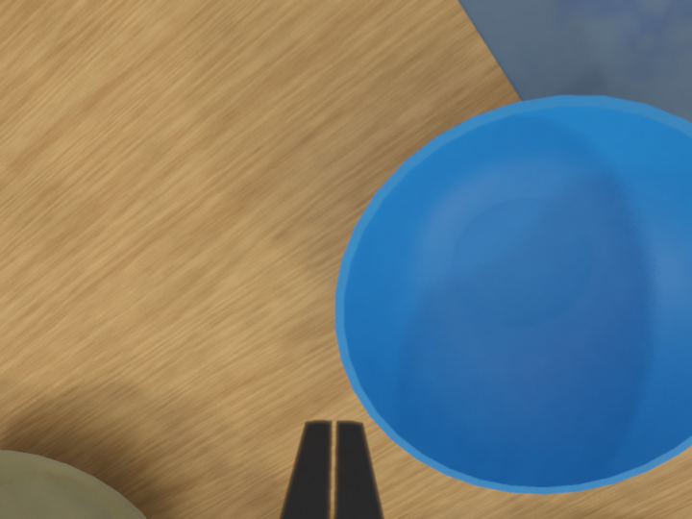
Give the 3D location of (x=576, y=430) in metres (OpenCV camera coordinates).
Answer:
(0.086, 0.064, 0.230)

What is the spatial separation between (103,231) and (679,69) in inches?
8.72

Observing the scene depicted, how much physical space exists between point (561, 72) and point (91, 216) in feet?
0.61

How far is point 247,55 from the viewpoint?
0.721 ft

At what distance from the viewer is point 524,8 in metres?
0.21

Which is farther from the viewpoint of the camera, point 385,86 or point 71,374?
point 71,374

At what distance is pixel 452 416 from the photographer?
233 millimetres

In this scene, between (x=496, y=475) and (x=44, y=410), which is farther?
(x=44, y=410)

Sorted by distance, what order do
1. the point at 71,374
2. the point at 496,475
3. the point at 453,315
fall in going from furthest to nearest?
1. the point at 71,374
2. the point at 453,315
3. the point at 496,475

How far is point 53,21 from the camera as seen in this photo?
22.0 centimetres

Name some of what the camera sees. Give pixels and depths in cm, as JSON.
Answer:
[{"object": "bowl", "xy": [530, 296], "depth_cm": 24.0}]

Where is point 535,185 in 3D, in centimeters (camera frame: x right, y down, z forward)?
(6.9, -2.7, 22.4)

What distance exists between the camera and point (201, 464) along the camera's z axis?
0.935ft

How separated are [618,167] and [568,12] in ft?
0.18

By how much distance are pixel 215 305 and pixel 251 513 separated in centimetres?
10.9

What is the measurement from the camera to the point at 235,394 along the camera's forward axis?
0.887 feet

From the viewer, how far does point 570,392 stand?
0.24 metres

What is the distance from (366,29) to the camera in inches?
8.42
